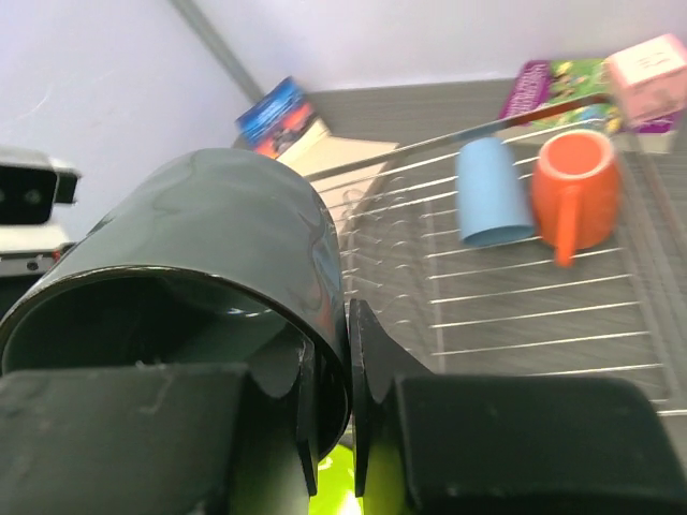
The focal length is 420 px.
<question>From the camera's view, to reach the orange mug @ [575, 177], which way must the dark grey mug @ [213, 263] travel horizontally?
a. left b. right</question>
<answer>b.</answer>
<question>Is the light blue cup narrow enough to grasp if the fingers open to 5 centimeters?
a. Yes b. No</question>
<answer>b.</answer>
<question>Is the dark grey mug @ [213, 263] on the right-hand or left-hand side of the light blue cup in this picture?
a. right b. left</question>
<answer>b.</answer>
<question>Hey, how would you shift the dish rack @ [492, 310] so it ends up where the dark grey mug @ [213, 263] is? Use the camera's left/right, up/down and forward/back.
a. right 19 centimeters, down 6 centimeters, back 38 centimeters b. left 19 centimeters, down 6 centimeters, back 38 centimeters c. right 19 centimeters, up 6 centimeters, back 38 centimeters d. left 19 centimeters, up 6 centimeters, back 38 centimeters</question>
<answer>d.</answer>
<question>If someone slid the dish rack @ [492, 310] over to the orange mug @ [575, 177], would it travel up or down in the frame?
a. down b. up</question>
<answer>b.</answer>
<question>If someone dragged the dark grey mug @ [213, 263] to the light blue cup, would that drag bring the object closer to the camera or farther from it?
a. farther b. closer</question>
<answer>a.</answer>
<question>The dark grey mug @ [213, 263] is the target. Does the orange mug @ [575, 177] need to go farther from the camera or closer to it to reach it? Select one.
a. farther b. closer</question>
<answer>b.</answer>
